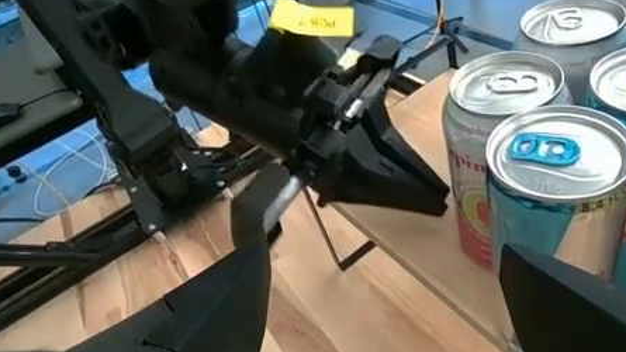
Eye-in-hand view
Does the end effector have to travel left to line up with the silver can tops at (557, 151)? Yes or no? no
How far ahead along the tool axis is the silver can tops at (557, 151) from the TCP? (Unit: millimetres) That'd be 66 mm.
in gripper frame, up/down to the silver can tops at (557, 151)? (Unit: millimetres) 6 mm up.
